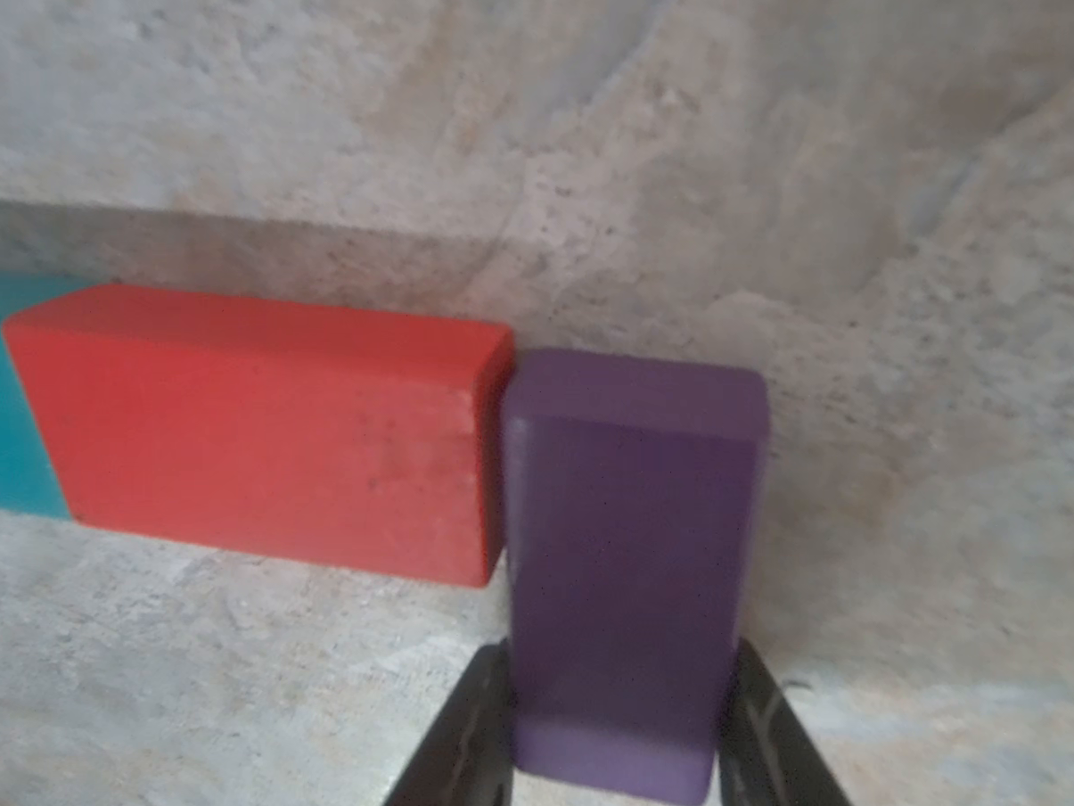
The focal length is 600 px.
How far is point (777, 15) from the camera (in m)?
0.06
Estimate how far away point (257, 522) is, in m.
0.08
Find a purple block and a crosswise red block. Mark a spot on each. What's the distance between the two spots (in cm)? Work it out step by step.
Purple block: at (598, 703), depth ~ 8.3 cm
Crosswise red block: at (266, 428), depth ~ 7.3 cm
Offset in the image plane ~ 5.4 cm
Depth offset = 8.3 - 7.3 = 1.0 cm
Straight-line distance = sqrt(offset in the image plane**2 + depth offset**2) = sqrt(5.4**2 + 1.0**2) = 5.5 cm
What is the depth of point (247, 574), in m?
0.11
